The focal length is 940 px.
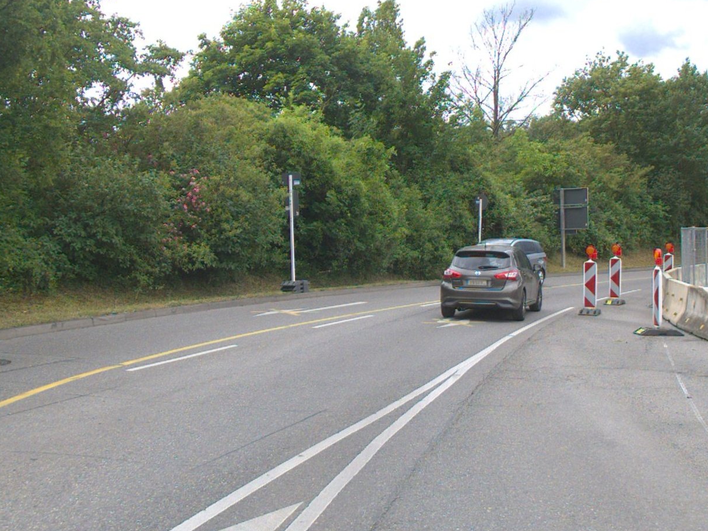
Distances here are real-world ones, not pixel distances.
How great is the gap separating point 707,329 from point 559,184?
30.6 m

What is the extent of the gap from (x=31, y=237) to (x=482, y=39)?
34.8m

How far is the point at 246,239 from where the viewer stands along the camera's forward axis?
2366 cm

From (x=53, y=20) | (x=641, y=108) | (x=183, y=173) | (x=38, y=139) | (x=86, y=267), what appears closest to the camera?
(x=53, y=20)

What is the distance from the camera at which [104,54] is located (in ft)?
82.8

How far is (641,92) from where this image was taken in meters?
55.5

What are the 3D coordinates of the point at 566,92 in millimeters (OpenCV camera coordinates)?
(13049, -10108, 57218)

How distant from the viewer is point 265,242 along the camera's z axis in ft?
78.4

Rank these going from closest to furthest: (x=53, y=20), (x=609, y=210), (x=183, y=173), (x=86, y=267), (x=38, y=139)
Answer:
(x=53, y=20)
(x=38, y=139)
(x=86, y=267)
(x=183, y=173)
(x=609, y=210)

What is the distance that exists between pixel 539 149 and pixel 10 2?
32411mm

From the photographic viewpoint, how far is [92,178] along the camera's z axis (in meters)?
19.7

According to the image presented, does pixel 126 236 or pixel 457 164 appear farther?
pixel 457 164

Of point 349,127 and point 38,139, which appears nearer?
point 38,139

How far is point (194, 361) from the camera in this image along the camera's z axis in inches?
501

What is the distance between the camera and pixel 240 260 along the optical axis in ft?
78.7

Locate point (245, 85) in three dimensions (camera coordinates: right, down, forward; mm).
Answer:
(-4731, -7428, 40769)

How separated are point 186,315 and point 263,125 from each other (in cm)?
943

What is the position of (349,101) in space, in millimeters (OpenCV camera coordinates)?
(-176, -6097, 36665)

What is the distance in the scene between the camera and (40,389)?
1026 centimetres

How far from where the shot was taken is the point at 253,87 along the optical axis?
125 ft

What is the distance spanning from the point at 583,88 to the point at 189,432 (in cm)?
5274

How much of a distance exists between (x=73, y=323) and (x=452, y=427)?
1004 centimetres

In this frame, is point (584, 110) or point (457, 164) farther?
point (584, 110)
